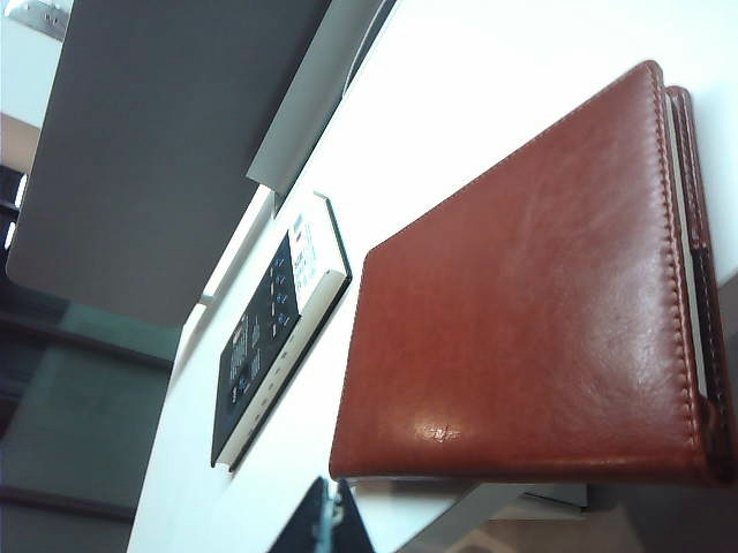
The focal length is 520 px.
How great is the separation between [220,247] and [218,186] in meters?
0.127

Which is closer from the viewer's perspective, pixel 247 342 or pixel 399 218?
pixel 399 218

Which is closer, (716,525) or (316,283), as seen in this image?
(316,283)

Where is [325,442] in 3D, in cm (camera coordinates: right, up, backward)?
(-3.5, -11.7, -36.5)

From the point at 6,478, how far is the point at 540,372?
349.9 centimetres

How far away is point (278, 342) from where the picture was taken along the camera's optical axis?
1.519ft

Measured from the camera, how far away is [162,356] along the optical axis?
12.280 feet

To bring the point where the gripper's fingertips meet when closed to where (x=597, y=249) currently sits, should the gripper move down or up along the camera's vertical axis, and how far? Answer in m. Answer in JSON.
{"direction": "up", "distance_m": 0.046}

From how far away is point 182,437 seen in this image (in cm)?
78.1

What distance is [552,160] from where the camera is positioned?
0.220m

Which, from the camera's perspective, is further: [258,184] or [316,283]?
[258,184]

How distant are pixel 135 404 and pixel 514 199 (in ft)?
12.137

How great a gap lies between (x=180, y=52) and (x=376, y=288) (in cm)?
58.1

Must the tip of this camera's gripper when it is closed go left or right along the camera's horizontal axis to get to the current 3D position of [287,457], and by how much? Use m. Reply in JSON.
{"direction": "left", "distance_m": 0.060}

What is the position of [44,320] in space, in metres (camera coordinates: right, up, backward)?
(-2.210, -0.306, -3.516)

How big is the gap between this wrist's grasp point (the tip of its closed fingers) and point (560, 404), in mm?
103

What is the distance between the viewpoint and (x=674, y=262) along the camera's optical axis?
6.13 inches

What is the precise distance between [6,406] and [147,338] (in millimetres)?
929

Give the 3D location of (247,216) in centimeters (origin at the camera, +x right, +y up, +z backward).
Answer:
(-23.8, 10.9, -97.1)

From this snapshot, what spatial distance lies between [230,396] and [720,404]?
46.9 centimetres

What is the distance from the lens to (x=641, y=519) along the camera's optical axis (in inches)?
35.91

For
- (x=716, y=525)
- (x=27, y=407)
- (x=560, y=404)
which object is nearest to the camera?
(x=560, y=404)

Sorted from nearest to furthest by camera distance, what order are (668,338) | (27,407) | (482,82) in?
(668,338)
(482,82)
(27,407)

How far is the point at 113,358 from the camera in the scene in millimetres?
3579

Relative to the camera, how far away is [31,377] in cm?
326.5

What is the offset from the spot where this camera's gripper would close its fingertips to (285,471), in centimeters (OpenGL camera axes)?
(-6.1, -11.5, -31.1)

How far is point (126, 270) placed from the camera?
0.955 metres
